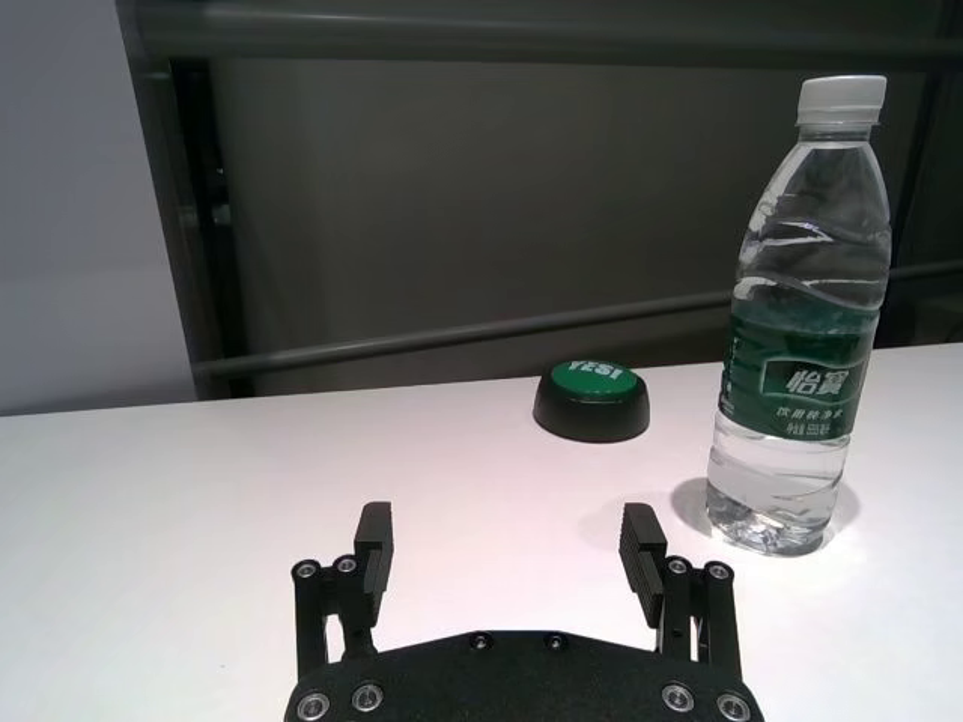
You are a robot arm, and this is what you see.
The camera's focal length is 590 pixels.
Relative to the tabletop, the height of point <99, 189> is 167 millimeters.
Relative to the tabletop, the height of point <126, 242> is 128 millimeters.
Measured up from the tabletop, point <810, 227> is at 163 millimeters.
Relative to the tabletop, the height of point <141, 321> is 66 millimeters.
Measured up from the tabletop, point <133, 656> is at 0 millimeters.
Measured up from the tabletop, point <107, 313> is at 74 millimeters.
